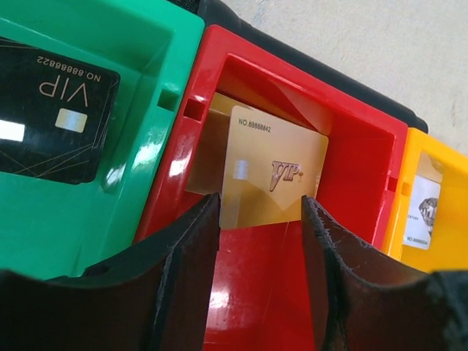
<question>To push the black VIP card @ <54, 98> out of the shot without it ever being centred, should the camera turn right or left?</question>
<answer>Right.</answer>
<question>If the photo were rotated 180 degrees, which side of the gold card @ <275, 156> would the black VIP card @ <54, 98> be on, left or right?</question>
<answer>Right.</answer>
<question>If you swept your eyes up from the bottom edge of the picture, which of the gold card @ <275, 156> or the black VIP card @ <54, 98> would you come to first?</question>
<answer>The gold card.</answer>
